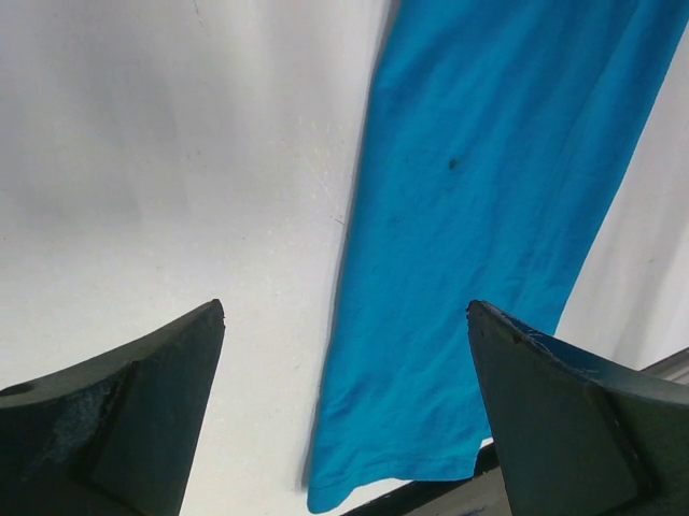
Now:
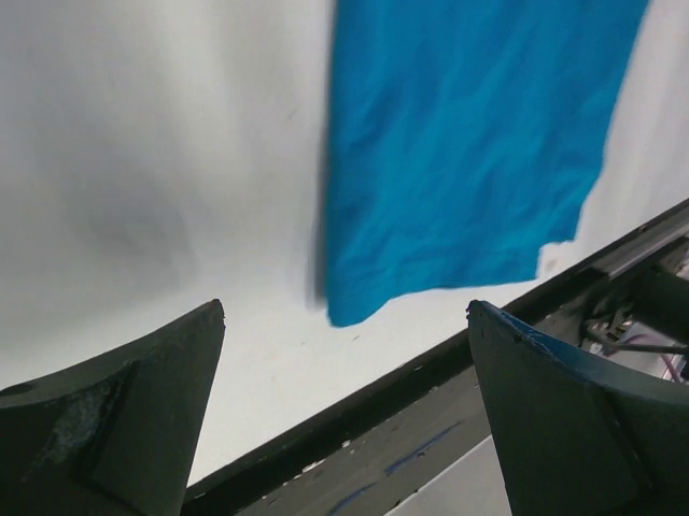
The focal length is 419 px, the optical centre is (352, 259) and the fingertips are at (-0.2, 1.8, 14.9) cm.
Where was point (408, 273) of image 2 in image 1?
[370, 472]
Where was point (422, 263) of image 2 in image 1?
[381, 465]
